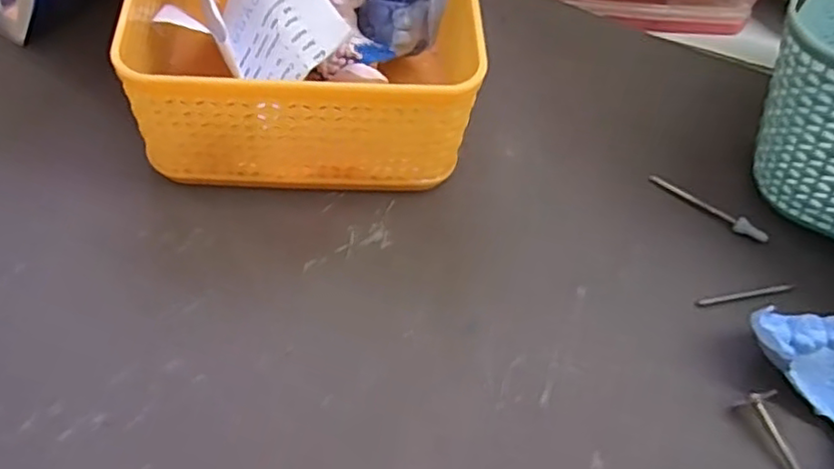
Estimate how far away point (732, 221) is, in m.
0.263
